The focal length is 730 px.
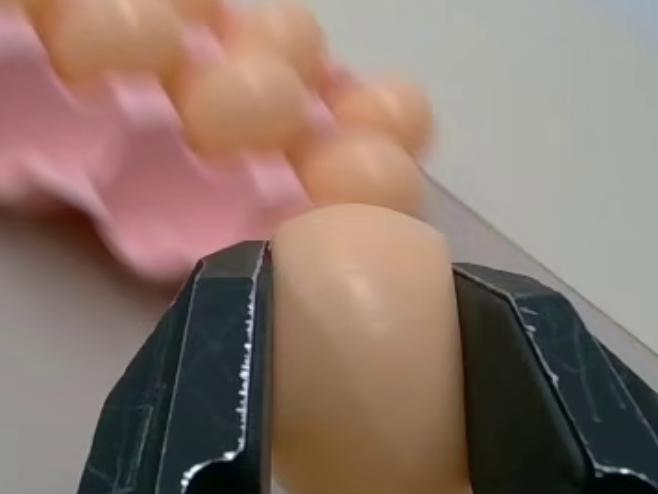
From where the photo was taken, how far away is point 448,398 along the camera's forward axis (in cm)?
8.4

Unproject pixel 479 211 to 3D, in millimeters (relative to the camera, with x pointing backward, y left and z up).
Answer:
(-323, -66, 16)

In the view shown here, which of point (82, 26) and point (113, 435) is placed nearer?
point (113, 435)

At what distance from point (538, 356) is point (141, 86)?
0.178 m

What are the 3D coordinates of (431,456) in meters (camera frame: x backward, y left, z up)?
(-0.083, -0.012, -0.024)

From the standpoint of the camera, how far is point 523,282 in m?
0.085

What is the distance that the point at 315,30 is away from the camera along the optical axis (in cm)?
27.9

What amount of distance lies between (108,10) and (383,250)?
0.168 metres

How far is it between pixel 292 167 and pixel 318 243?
0.473ft

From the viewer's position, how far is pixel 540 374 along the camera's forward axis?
0.069 metres

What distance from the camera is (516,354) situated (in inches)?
2.86

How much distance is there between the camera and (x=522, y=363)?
0.071 m

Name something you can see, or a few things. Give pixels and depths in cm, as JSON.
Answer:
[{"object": "egg carton", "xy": [95, 150], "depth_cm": 20.5}]

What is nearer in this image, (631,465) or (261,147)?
(631,465)

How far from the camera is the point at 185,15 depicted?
0.264 m

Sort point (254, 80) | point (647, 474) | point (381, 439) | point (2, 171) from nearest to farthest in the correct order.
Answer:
point (647, 474), point (381, 439), point (2, 171), point (254, 80)

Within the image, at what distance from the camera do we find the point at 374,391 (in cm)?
8.2

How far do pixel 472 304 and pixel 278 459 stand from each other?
0.029 m
